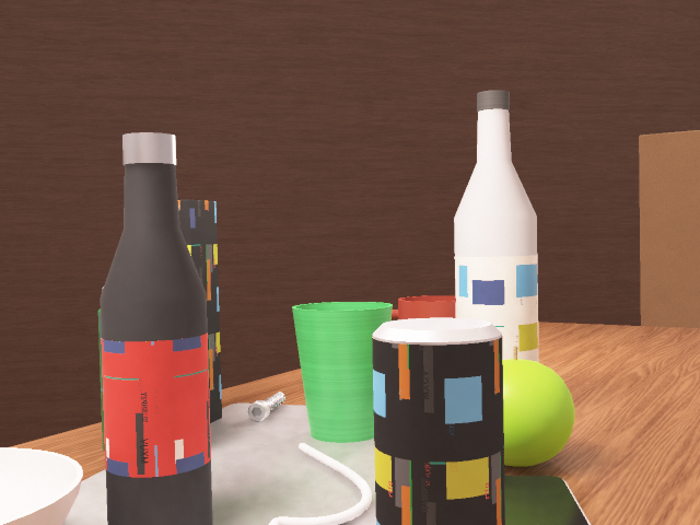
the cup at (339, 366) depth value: 61.5 cm.
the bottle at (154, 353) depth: 41.4 cm.
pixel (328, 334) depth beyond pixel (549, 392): 8.8 cm.
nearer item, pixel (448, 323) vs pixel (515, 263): Pixel (448, 323).
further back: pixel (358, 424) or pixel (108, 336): Pixel (358, 424).
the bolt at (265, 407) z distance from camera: 70.1 cm.
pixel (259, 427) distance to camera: 68.4 cm.
